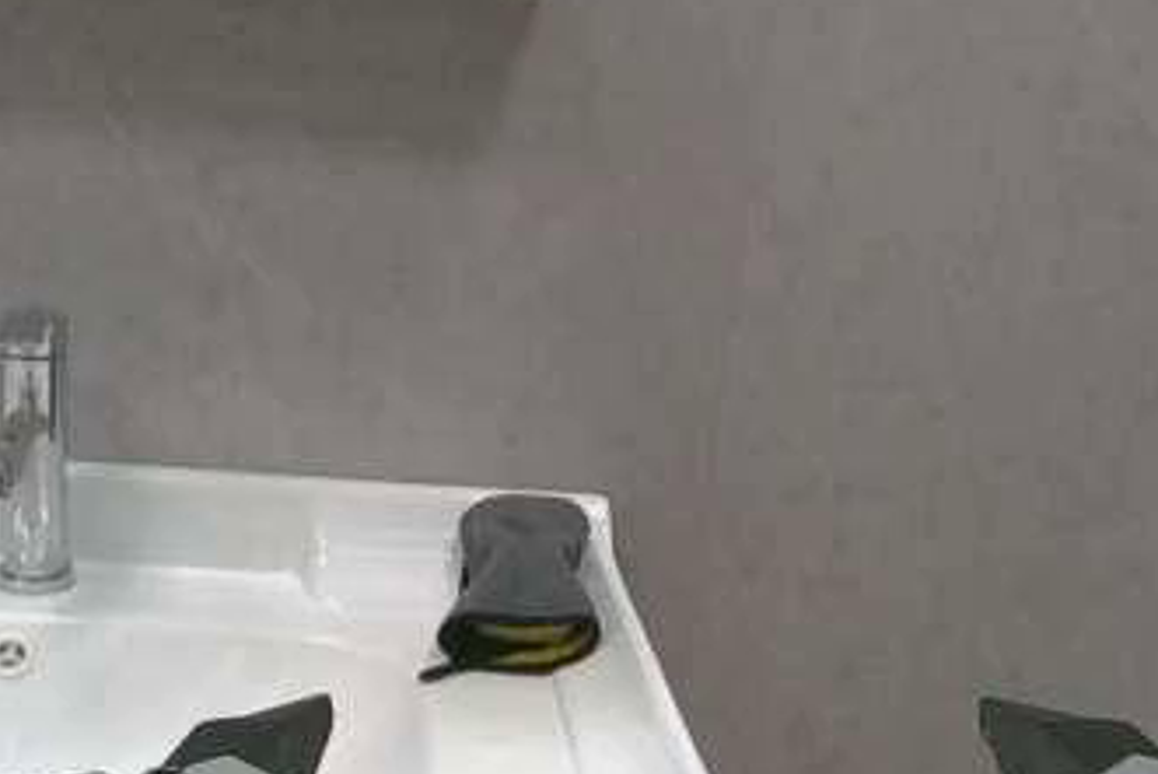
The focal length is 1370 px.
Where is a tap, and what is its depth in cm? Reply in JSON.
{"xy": [15, 471], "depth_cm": 75.9}
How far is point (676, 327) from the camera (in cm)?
85.7
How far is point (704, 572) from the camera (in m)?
0.900
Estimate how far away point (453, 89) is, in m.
0.803
